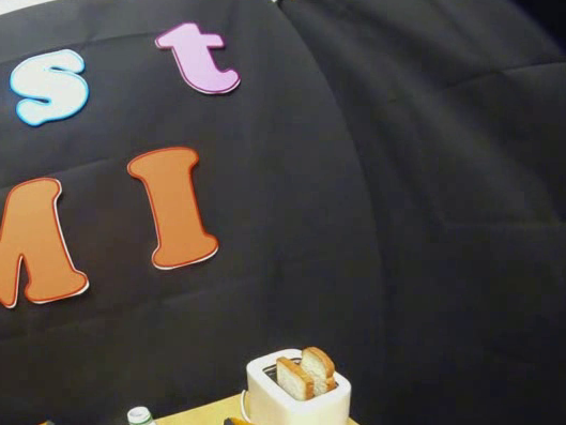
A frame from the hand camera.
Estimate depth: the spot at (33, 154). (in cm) 65
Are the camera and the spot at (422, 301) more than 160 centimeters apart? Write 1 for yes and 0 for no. 0
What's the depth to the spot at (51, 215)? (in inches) 26
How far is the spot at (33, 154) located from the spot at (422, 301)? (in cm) 110
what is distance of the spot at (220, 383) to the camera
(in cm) 81
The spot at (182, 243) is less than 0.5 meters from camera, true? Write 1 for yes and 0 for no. 0
